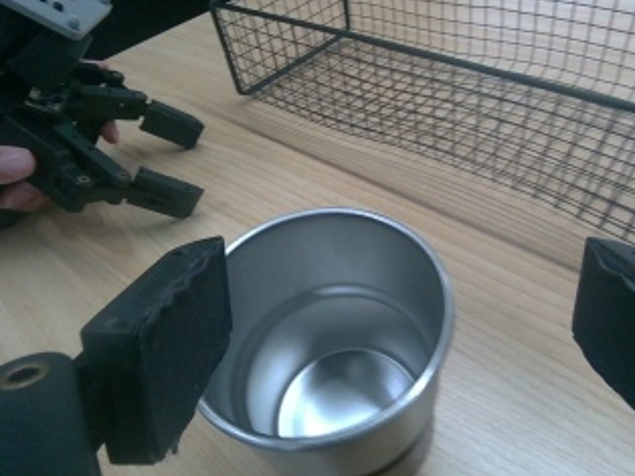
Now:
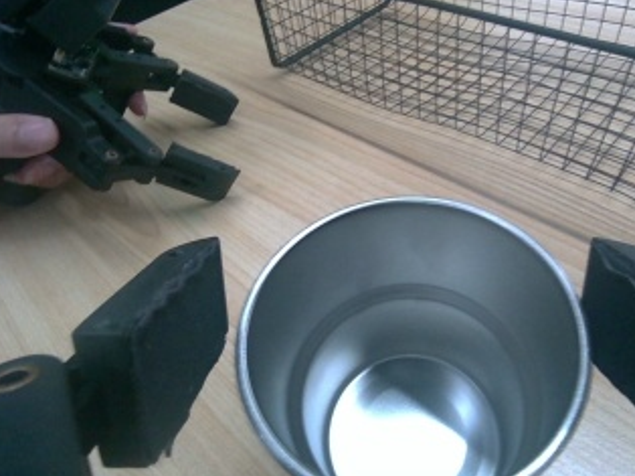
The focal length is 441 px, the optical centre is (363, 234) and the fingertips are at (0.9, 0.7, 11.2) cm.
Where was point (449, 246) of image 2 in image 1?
[365, 248]
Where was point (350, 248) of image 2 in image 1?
[282, 253]
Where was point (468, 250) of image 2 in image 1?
[379, 251]
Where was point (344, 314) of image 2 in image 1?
[284, 312]
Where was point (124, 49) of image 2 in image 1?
[96, 83]
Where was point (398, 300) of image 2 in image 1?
[333, 298]
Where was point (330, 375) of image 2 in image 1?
[273, 364]
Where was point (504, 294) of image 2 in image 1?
[408, 287]
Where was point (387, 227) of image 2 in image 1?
[312, 235]
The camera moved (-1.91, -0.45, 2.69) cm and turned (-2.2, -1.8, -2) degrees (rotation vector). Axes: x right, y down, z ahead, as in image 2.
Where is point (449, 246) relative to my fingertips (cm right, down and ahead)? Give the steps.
Match in image 1: (365, 248)
Lens distortion: small
Without the rotation = (365, 248) rotated by (2.2, 1.8, 2) degrees = (379, 231)
Shift in x = 379 - 449 = -70 px
Pixels from centre = 379 - 363 = 16 px
Depth = (focal length * move right - pixels from centre * move ahead) / shift = (441 * (-1.91) - 16 * 2.69) / (-70) = (-842.31 - 43.04) / (-70) = -885.35 / (-70) = 12.6 cm
Right of the camera = (x - centre x) * depth / focal length = (449 - 363) * 12.6 / 441 = 2.5 cm
Down from the camera = (y - centre y) * depth / focal length = (246 - 234) * 12.6 / 441 = 0.3 cm
Offset = (right, down, depth) - fingertips = (2.5, 0.3, 12.6) - (0.9, 0.7, 11.2) = (1.6, -0.4, 1.4) cm
Is that point where the fingertips would close? maybe
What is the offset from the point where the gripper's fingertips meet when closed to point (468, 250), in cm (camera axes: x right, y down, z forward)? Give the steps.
Match in image 1: (379, 251)
Lens distortion: small
Without the rotation = (379, 251) rotated by (2.2, 1.8, 2) degrees = (393, 235)
Shift in x = 393 - 468 = -75 px
Pixels from centre = 393 - 363 = 30 px
Depth = (focal length * move right - pixels from centre * move ahead) / shift = (441 * (-1.91) - 30 * 2.69) / (-75) = (-842.31 - 80.7) / (-75) = -923.01 / (-75) = 12.3 cm
Right of the camera = (x - centre x) * depth / focal length = (468 - 363) * 12.3 / 441 = 2.9 cm
Down from the camera = (y - centre y) * depth / focal length = (250 - 234) * 12.3 / 441 = 0.4 cm
Offset = (right, down, depth) - fingertips = (2.9, 0.4, 12.3) - (0.9, 0.7, 11.2) = (2.0, -0.3, 1.1) cm
Is that point where the fingertips would close? maybe
